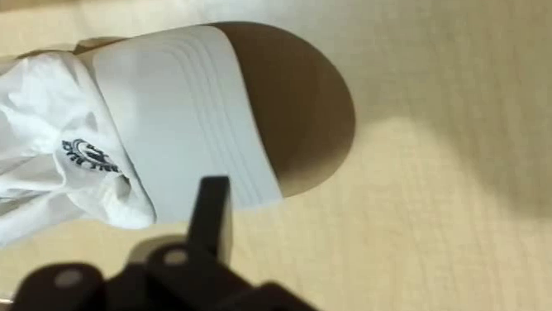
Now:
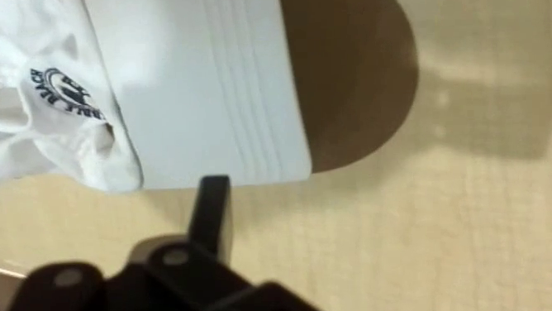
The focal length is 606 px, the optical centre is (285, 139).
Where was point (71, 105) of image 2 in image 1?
[94, 164]
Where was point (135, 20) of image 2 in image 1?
[137, 98]
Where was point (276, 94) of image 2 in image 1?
[246, 143]
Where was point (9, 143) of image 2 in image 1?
[47, 198]
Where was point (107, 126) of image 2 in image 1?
[124, 178]
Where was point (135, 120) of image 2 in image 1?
[144, 171]
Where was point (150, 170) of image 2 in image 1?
[161, 208]
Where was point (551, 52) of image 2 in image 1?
[445, 91]
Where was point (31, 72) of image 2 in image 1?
[63, 143]
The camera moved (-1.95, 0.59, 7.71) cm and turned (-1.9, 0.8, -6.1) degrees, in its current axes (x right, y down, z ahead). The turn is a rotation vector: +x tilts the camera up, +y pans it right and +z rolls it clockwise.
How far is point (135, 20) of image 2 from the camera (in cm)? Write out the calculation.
Match in image 1: (137, 98)
Lens distortion: small
Without the rotation = (137, 98) rotated by (1.9, -0.8, 6.1) degrees = (134, 62)
Disparity in y = 62 − 20 = 42 px
Pixels from centre = 62 − 139 = -77 px
Depth = (focal length × move down − pixels from centre × move ahead) ÷ disparity = (606 × 0.59 − (-77) × 7.71) ÷ 42 = (357.54 − (-593.67)) ÷ 42 = 951.21 ÷ 42 = 22.6 cm
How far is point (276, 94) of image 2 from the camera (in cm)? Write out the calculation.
Match in image 1: (246, 143)
Lens distortion: small
Without the rotation = (246, 143) rotated by (1.9, -0.8, 6.1) degrees = (238, 118)
Disparity in x = 238 − 276 = -38 px
Pixels from centre = 238 − 285 = -47 px
Depth = (focal length × move right − pixels from centre × move ahead) ÷ disparity = (606 × (-1.95) − (-47) × 7.71) ÷ (-38) = (-1181.7 − (-362.37)) ÷ (-38) = -819.33 ÷ (-38) = 21.6 cm
